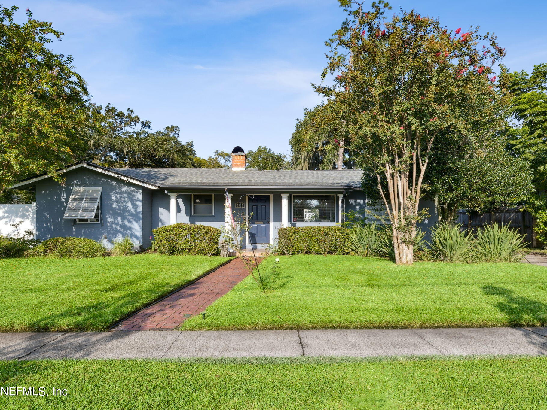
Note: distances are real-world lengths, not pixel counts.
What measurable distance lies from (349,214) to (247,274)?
5818 millimetres

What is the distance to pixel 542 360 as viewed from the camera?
3.73 meters

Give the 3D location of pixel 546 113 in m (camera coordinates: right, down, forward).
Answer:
(12.51, -4.22, 14.99)

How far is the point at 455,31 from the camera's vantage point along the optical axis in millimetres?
8786

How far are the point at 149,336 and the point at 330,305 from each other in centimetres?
300

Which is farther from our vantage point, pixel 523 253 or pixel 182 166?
pixel 182 166

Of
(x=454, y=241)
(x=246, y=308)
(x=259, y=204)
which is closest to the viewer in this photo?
(x=246, y=308)

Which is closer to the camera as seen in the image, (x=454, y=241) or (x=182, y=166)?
(x=454, y=241)

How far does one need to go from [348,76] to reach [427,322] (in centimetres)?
665

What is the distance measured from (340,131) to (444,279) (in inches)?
196

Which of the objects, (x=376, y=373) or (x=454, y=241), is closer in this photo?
(x=376, y=373)

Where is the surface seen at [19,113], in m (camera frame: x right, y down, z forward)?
(-7.71, -2.78, 9.68)

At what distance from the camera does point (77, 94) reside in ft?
41.4

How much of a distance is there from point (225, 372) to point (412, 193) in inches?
319

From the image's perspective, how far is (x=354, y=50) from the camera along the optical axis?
352 inches

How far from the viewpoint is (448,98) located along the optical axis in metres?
8.76

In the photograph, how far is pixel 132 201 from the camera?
44.2ft

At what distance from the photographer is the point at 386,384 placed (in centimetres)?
312

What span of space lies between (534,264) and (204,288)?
982 centimetres

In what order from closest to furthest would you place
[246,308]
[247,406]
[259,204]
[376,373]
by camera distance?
[247,406] < [376,373] < [246,308] < [259,204]

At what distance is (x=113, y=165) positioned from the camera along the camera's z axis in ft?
103

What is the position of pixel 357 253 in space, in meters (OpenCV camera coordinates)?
(3.03, 1.75, 11.69)

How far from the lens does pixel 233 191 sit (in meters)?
13.5
